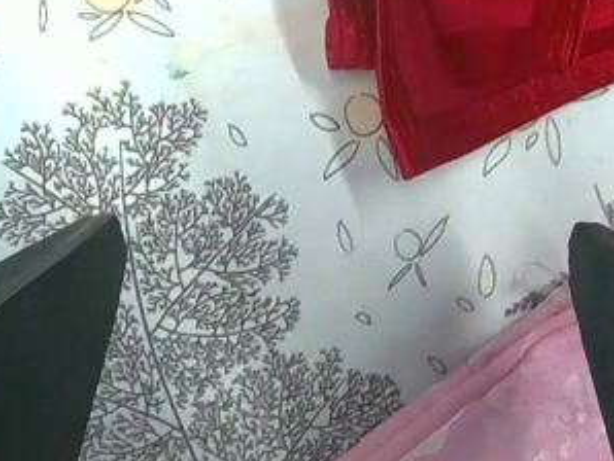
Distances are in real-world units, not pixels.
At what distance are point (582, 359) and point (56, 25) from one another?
5.21 inches

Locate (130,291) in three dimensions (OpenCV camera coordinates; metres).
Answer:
(-0.038, 0.013, 0.178)

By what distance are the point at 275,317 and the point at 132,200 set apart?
4.1 centimetres

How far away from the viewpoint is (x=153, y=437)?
0.18 meters

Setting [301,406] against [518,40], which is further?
[301,406]

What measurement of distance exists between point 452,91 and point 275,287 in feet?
0.19

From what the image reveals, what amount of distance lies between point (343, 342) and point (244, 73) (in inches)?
2.54

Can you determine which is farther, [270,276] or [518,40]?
[270,276]

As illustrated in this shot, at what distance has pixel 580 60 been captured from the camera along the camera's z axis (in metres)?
0.18

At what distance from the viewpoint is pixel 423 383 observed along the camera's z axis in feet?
0.63

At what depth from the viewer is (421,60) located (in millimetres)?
166

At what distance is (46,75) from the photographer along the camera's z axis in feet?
0.55

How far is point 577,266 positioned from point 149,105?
0.303 ft

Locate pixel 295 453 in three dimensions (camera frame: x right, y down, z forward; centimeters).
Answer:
(-0.2, 5.0, 19.0)

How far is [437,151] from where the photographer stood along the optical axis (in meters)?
0.17

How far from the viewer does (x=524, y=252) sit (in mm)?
190

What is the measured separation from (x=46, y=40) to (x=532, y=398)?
0.415 ft

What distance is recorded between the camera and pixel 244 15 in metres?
0.17

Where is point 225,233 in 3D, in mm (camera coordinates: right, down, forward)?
(-18, 0, 179)

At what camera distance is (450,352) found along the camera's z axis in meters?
0.19
